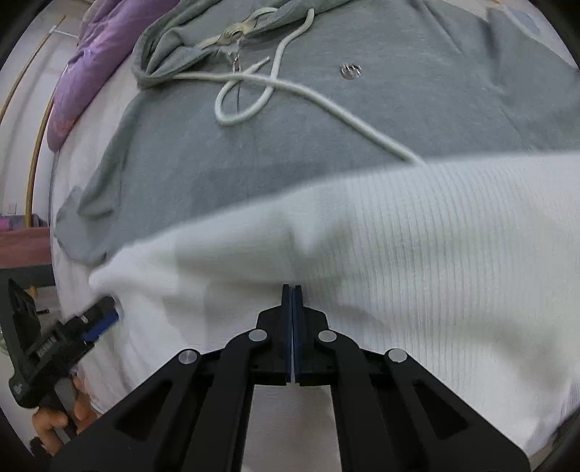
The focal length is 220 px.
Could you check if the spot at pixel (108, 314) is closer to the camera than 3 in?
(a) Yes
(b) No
(b) No
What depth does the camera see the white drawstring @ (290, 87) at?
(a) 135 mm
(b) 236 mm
(a) 135 mm
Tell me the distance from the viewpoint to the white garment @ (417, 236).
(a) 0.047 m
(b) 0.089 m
(b) 0.089 m
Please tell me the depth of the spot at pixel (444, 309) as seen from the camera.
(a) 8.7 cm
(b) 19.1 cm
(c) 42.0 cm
(a) 8.7 cm
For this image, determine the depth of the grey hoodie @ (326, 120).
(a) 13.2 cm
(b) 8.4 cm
(a) 13.2 cm
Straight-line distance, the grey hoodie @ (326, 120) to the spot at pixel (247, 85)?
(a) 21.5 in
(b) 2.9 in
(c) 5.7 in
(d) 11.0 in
(b) 2.9 in
